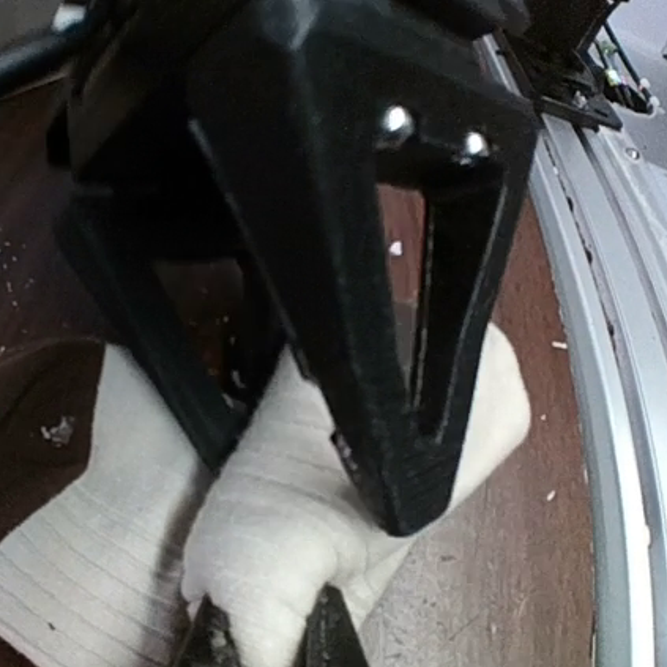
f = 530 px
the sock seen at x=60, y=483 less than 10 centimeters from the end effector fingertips yes
